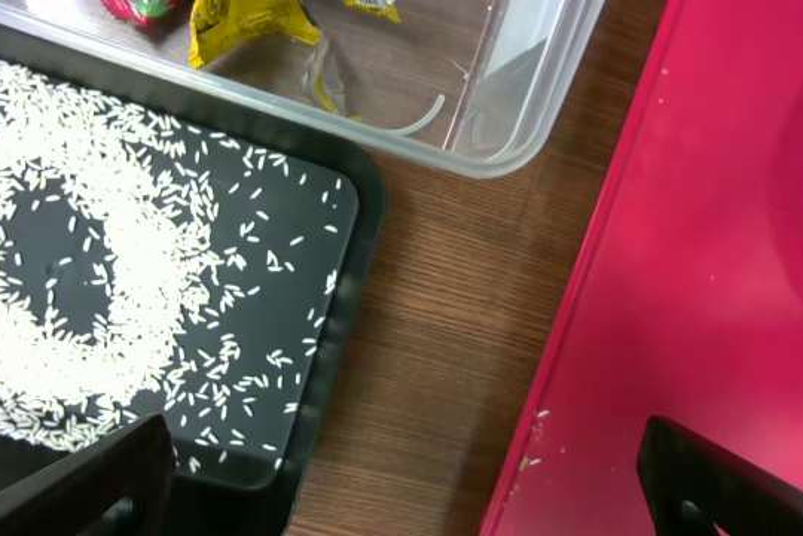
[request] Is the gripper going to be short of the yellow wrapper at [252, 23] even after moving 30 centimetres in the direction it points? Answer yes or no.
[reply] No.
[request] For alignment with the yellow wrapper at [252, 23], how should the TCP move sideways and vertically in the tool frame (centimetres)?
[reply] 6.1 to the left, 7.6 up
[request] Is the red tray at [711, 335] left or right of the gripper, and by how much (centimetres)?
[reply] 16.5 to the right
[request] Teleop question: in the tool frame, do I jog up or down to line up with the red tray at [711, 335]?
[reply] down
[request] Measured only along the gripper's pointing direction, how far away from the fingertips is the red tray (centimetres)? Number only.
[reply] 14.9
